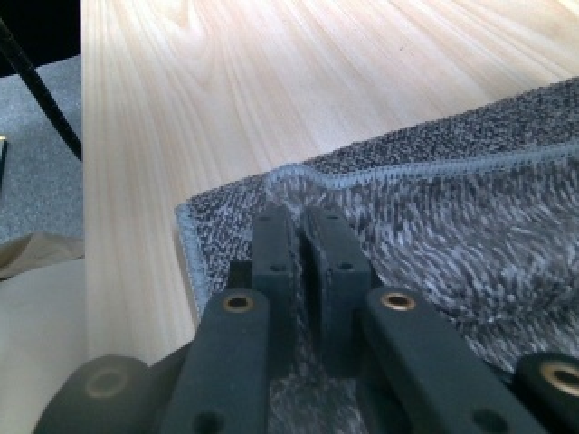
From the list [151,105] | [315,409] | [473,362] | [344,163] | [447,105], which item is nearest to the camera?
[473,362]

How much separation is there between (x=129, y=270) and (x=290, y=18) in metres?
0.182

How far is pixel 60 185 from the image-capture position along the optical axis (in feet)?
3.764

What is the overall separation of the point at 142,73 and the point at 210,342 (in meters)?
0.214

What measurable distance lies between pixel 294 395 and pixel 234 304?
1.34 inches

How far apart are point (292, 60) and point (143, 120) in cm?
8.8

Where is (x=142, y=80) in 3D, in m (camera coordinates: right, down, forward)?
(-0.087, -0.081, 0.226)

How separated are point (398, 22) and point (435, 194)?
5.60 inches

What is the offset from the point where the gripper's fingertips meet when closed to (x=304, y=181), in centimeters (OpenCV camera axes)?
(0.4, -2.1, 2.3)

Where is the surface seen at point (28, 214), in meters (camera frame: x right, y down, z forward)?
(-0.769, -0.008, 1.095)

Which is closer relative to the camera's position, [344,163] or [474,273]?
[474,273]

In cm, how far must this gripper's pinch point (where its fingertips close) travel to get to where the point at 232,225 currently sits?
2.3

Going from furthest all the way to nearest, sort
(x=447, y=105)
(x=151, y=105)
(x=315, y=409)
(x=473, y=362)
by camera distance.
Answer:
1. (x=151, y=105)
2. (x=447, y=105)
3. (x=315, y=409)
4. (x=473, y=362)

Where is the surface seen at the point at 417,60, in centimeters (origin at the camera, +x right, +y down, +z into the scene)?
(6.5, -8.0, 20.5)

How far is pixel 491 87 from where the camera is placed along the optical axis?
0.187 metres

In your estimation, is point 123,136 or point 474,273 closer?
point 474,273

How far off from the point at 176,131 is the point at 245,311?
150mm

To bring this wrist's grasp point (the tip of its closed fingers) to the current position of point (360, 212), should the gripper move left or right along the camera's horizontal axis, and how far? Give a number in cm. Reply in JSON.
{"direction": "right", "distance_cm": 2.2}

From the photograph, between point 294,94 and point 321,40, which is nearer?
point 294,94

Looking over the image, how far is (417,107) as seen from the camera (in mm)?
185

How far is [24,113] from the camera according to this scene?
4.577 ft

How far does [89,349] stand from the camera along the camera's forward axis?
0.134m

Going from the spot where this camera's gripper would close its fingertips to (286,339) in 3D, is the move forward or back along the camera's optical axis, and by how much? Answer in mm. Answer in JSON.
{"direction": "back", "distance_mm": 33}

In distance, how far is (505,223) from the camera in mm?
118

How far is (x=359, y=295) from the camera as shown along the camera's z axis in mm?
80

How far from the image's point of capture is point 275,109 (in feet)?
0.642

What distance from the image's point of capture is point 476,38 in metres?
0.209
